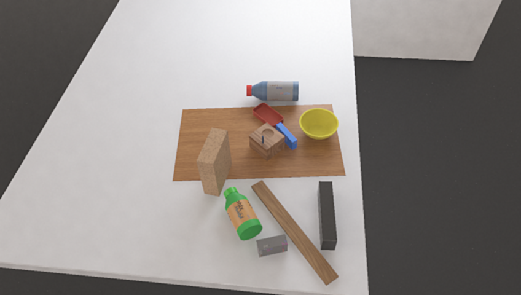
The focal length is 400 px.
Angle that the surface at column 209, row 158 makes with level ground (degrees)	0 degrees
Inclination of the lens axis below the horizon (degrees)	51 degrees
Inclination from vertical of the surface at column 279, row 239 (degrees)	90 degrees
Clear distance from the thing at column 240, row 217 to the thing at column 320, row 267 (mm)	32 mm
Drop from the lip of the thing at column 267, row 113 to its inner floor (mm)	12 mm
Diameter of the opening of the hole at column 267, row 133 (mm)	29 mm
